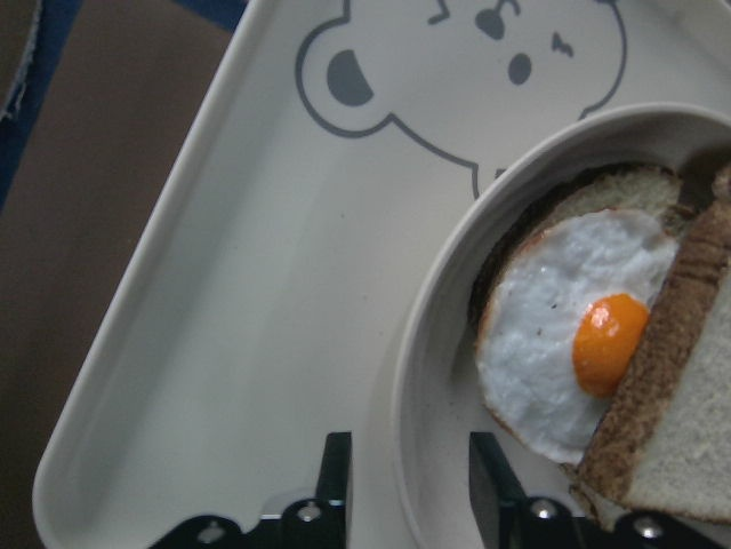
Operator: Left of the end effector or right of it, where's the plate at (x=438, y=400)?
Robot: right
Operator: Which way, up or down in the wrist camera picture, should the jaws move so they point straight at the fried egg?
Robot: up
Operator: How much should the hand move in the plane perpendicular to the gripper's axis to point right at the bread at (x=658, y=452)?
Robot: right 2.9 inches and up 0.2 inches
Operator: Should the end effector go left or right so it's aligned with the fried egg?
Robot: right
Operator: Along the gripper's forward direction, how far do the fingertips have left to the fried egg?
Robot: 0.8 inches
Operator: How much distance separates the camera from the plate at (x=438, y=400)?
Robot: 8.2 inches
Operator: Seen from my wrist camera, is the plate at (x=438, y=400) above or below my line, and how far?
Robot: up 0.1 inches
